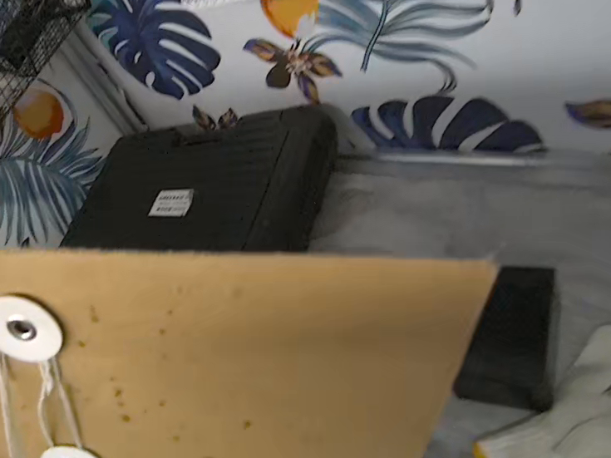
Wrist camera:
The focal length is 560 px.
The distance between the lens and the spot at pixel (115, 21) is 30.2 inches.
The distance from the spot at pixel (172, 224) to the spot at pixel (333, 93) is 9.9 inches.
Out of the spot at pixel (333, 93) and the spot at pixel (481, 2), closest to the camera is the spot at pixel (481, 2).
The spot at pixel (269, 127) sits 28.6 inches from the camera.
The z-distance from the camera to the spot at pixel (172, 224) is 27.1 inches.
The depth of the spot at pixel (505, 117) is 26.0 inches.
